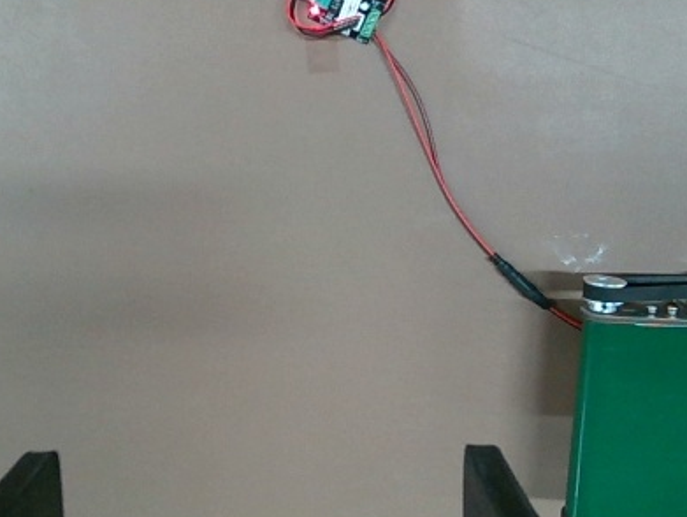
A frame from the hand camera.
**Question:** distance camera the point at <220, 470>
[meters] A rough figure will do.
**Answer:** about 0.57 m

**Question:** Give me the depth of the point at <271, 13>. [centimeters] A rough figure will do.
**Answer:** about 49 cm

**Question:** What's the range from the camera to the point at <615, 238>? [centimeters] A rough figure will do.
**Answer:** about 53 cm

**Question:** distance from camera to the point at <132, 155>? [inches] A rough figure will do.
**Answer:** about 20 in

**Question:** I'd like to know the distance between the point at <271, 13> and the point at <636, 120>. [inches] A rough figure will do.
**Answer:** about 11 in

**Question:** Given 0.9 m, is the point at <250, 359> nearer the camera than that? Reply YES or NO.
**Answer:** YES

